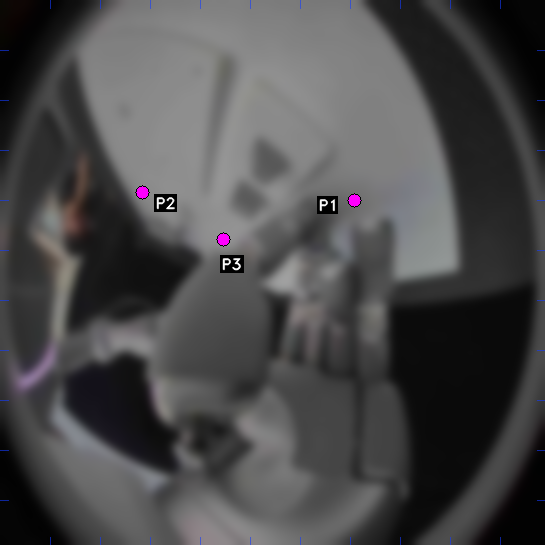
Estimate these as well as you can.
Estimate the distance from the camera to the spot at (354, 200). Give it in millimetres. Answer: 103
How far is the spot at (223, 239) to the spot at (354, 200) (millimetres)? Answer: 182
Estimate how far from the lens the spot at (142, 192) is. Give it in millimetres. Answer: 157
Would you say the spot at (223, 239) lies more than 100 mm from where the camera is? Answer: yep
